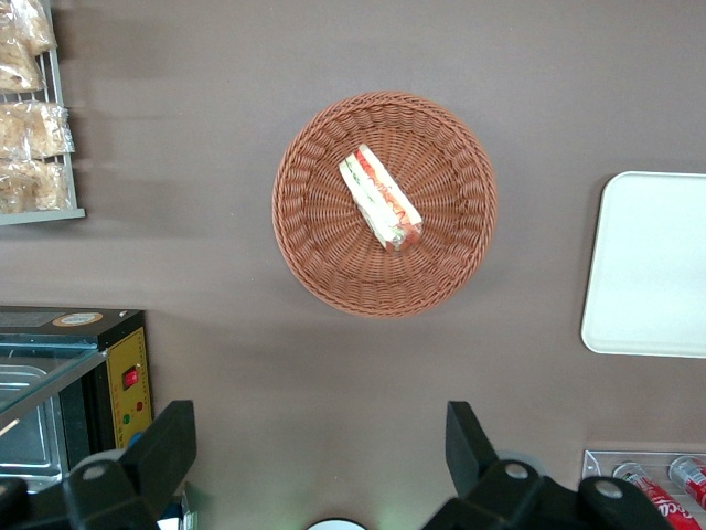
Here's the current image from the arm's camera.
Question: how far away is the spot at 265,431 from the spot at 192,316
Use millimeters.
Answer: Approx. 219 mm.

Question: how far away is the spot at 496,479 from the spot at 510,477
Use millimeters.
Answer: Approx. 3 mm.

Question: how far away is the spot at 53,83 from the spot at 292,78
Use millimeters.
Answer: Approx. 331 mm.

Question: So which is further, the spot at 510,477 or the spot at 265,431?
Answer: The spot at 265,431.

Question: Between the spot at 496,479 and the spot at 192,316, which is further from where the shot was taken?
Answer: The spot at 192,316.

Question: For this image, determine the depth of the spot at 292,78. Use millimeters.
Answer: Approx. 583 mm.

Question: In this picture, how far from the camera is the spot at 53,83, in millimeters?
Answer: Approx. 587 mm.

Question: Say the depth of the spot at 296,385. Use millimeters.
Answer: Approx. 673 mm.

